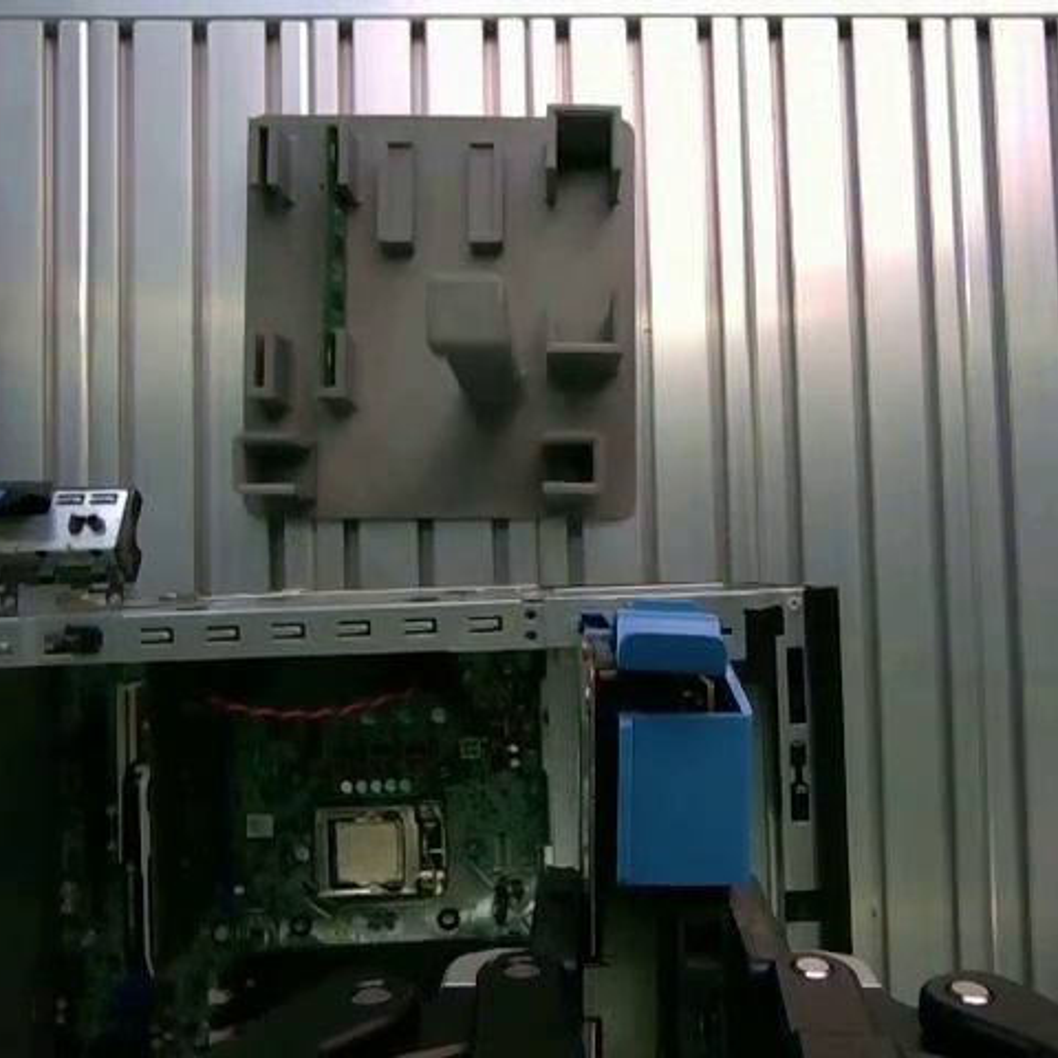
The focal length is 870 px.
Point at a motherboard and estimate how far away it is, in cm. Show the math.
Pixel: (303, 810)
Edges: (63, 860), (543, 848)
Size in the image = √((543 − 63)² + (860 − 848)²) = 480 px
True size ≈ 24.1 cm
Depth = focal length × true size / size in the image = 870 × 24.1 / 480 = 43.7 cm
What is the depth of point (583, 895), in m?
0.136
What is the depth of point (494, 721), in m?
0.444
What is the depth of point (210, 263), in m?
0.464
